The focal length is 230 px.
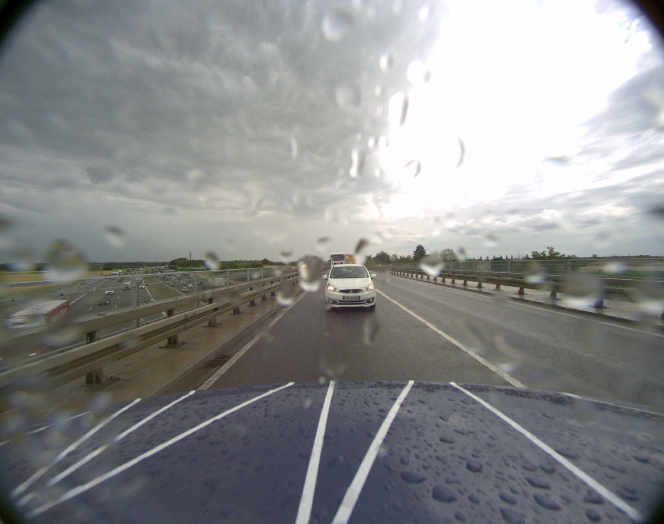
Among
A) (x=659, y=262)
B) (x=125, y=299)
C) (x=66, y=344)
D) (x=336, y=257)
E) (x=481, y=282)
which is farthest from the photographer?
(x=336, y=257)

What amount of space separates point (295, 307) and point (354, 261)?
51713mm

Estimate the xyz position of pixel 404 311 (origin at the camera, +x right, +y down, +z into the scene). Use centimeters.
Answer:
(230, 151, 754)

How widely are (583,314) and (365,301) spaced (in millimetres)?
5808

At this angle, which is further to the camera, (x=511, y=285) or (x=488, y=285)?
(x=488, y=285)

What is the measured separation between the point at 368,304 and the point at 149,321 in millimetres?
5666

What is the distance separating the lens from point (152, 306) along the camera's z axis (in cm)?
501

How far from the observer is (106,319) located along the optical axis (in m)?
4.10

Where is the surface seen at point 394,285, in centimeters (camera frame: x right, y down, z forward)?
(411, 140, 1560)

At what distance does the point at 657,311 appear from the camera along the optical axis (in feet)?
16.4

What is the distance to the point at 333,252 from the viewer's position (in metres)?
39.9

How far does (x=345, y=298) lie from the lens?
296 inches

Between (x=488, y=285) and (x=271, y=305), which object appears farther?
(x=488, y=285)

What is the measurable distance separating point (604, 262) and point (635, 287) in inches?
192

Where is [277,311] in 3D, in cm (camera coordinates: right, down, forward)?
(-198, 165, 822)

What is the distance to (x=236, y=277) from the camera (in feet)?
30.1

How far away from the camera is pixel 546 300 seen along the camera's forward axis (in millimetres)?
8290

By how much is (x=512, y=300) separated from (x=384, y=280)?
10.9m

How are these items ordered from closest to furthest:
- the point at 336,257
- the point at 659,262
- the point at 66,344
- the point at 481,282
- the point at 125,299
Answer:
the point at 66,344, the point at 125,299, the point at 659,262, the point at 481,282, the point at 336,257

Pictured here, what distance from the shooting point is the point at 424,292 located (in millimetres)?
11847

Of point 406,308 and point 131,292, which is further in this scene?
point 406,308

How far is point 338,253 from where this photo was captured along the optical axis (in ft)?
132

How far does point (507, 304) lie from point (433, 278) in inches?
445
